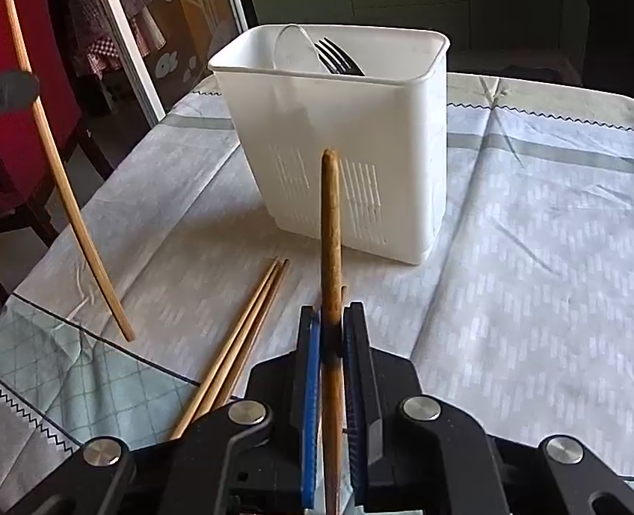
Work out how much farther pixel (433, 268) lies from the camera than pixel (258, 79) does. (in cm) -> 7.6 cm.
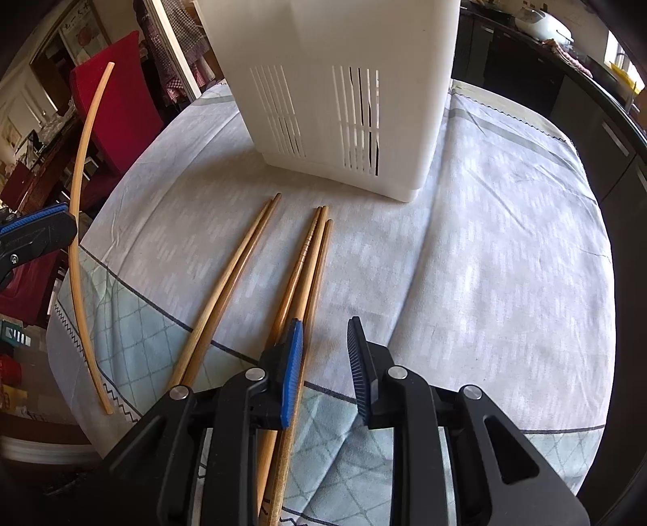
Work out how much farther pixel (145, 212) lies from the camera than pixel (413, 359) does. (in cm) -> 8.4 cm.
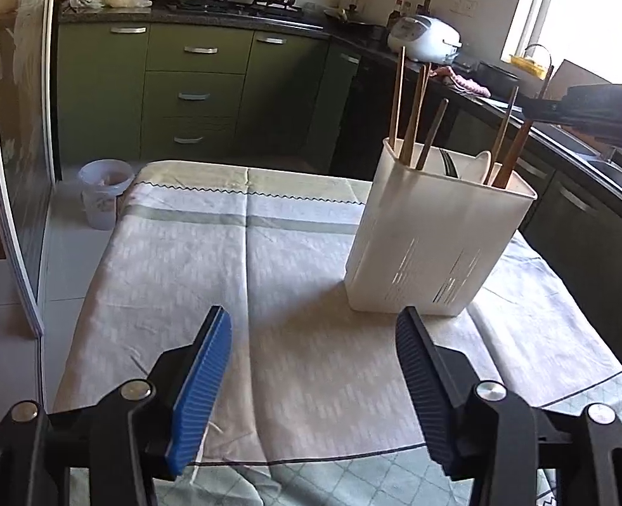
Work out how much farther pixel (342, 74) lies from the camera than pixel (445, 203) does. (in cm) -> 135.8 cm.
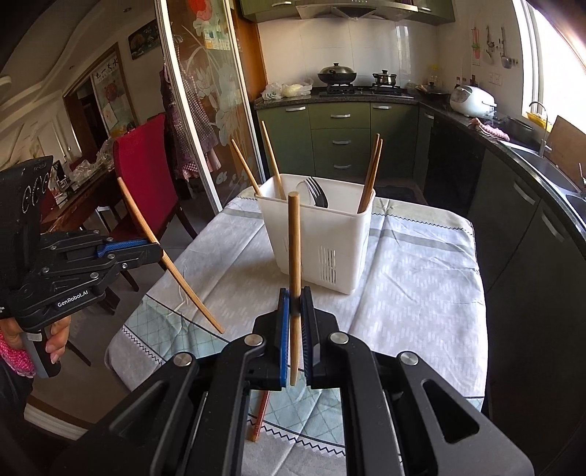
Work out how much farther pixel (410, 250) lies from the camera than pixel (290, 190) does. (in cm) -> 6.3 cm.
